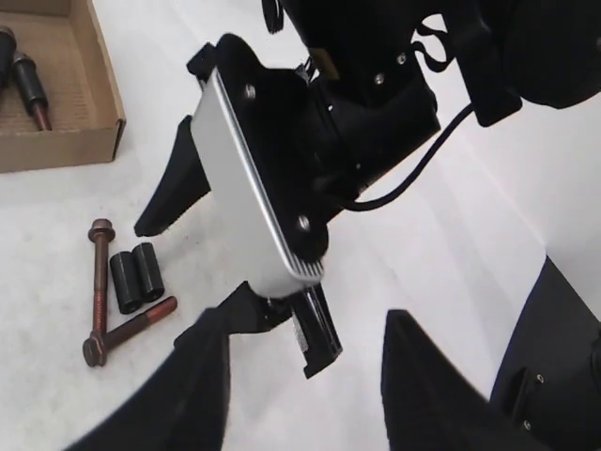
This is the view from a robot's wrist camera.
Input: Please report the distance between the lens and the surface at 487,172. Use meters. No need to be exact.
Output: 0.58 meters.
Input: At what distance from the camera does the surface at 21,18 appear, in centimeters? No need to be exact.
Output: 37 centimeters.
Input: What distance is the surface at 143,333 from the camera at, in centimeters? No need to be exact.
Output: 30 centimeters.
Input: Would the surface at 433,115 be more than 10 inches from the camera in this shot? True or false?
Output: False.
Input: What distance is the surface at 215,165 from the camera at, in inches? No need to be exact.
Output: 7 inches.
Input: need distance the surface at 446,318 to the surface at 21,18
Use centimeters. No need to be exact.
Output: 43 centimeters.
